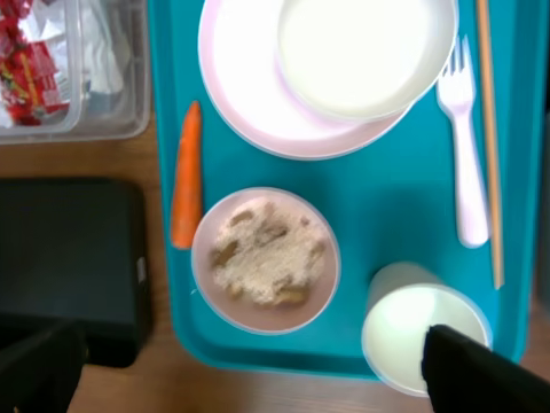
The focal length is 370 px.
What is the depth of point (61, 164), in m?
0.381
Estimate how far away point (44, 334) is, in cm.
8.1
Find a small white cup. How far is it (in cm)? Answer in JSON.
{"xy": [415, 303], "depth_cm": 24.1}
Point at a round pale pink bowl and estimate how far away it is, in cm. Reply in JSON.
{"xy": [280, 320], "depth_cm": 31.0}
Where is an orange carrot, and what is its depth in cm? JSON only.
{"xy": [188, 187], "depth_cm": 32.7}
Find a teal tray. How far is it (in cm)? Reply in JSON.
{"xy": [379, 189], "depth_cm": 31.1}
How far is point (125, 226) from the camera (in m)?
0.372
